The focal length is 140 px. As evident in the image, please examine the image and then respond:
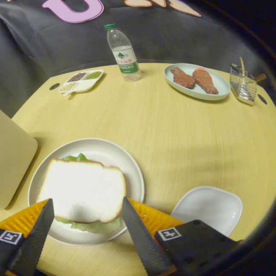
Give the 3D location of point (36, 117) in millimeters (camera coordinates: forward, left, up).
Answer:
(370, 330, 91)

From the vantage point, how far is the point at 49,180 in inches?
7.53

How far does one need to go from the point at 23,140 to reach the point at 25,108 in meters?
0.34

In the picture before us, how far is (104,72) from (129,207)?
1.772 ft

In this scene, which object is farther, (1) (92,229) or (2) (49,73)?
(2) (49,73)

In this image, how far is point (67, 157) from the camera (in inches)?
9.15

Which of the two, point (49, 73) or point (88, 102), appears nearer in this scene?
point (88, 102)

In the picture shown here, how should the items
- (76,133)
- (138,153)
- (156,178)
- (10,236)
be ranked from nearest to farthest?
(10,236)
(156,178)
(138,153)
(76,133)

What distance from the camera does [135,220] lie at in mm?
100

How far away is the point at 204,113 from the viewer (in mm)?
304

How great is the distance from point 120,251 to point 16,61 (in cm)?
103.2

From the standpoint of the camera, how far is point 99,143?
0.25 meters

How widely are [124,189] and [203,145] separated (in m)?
0.18

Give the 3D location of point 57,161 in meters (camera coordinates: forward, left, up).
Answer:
(0.217, 0.143, -0.049)

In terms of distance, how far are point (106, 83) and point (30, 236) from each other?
480 mm

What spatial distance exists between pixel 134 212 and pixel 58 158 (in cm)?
20.4

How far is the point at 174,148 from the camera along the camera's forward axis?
0.26m

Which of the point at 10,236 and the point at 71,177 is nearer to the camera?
the point at 10,236

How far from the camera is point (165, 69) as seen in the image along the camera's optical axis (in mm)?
385

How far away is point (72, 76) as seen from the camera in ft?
1.62

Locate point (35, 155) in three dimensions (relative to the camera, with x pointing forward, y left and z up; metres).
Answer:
(0.266, 0.243, -0.048)

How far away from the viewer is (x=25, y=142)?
0.23 meters

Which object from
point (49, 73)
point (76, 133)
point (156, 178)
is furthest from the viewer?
point (49, 73)
